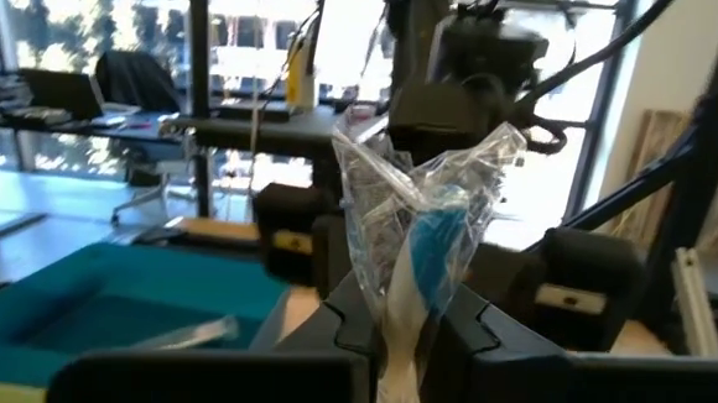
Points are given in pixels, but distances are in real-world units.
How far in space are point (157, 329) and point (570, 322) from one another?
1.365 feet

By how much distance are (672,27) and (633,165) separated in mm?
903

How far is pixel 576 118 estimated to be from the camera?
307.4cm

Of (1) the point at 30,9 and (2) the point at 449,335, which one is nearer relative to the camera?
(2) the point at 449,335

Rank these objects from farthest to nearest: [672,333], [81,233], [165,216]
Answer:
[165,216]
[81,233]
[672,333]

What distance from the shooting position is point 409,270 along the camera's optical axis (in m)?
0.074

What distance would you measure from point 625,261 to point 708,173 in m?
0.434

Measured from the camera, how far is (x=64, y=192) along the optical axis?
123.54 inches

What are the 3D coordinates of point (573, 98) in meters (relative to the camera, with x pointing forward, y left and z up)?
(3.042, -1.625, 0.782)

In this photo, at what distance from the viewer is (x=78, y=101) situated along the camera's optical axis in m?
1.936

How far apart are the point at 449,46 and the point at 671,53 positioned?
10.601ft

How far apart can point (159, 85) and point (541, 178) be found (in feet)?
9.659

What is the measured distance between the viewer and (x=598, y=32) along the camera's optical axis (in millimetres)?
2807

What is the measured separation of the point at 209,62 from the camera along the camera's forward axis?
3.190 ft

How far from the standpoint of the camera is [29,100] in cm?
201.3

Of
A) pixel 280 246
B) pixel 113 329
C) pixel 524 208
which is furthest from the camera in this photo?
pixel 524 208

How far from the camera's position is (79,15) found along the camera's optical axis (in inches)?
117.99

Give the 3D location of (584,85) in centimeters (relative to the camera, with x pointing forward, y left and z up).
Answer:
(300.6, -169.0, 86.6)

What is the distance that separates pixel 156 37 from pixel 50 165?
1.532 metres

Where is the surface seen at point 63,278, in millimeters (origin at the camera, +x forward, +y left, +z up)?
(439, 331, -87)

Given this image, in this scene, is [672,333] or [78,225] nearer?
[672,333]

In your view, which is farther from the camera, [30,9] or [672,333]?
[30,9]

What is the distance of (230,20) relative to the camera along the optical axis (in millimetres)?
2656
